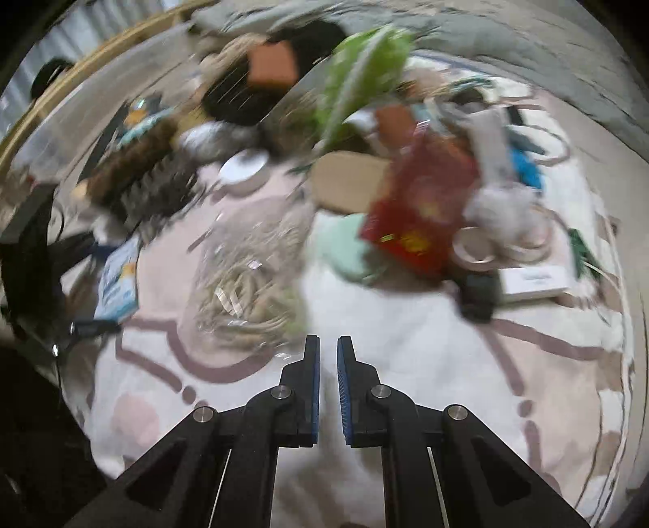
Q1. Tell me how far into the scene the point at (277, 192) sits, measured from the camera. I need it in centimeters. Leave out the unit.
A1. 21.3

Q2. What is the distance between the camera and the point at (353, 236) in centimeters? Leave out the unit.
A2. 17.2

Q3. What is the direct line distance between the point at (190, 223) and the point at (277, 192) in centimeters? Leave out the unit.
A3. 9.1

